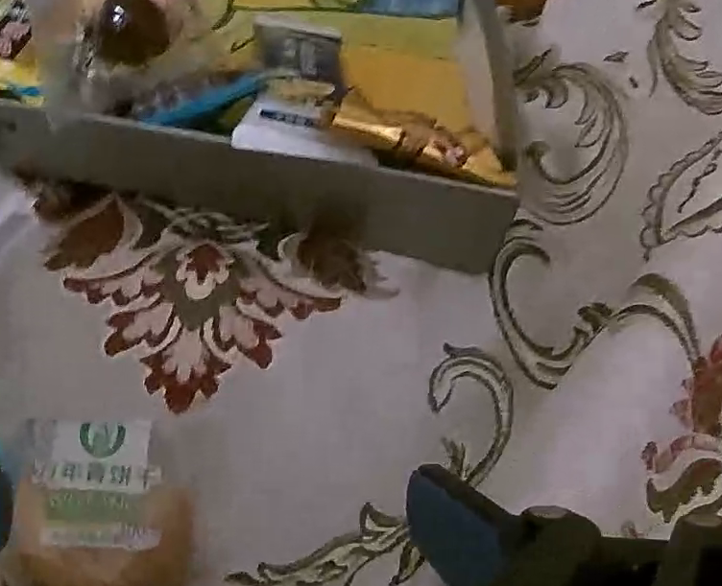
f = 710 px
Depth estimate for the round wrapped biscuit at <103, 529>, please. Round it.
17 centimetres
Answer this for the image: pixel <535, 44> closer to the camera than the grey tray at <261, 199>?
Nope
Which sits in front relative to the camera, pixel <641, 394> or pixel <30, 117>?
Pixel <641, 394>
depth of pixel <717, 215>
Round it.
21 centimetres
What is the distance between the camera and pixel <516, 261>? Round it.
26 centimetres
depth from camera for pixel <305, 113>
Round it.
24 centimetres
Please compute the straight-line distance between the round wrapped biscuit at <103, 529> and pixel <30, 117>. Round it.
14 centimetres
